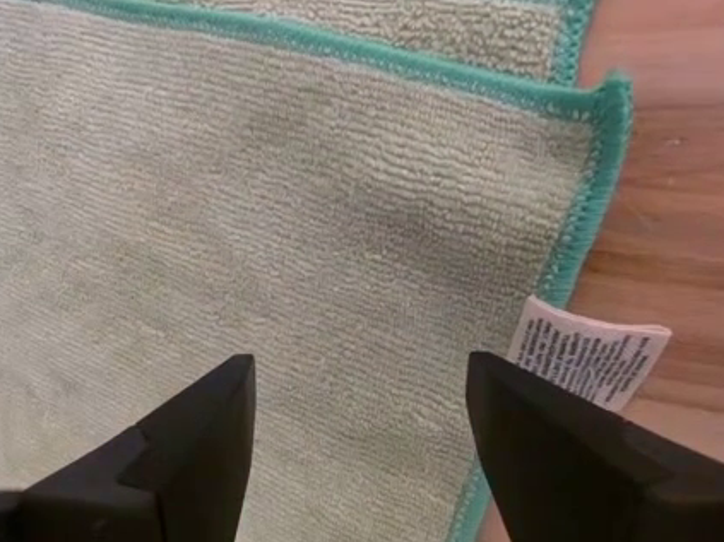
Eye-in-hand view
Does the gap between the lens and the white care tag located at (593,358) exceed 0.075m?
Yes
I want to know how far pixel (346,248) is from the camera. Report lengths in meters. A rough figure will do. Digits only.
0.15
dist the white care tag located at (593,358) to pixel (387,365) in meters? A rough figure will do. Digits only.
0.05
What depth does the camera see pixel (341,332) at in meters? A rough figure will do. Digits only.
0.15
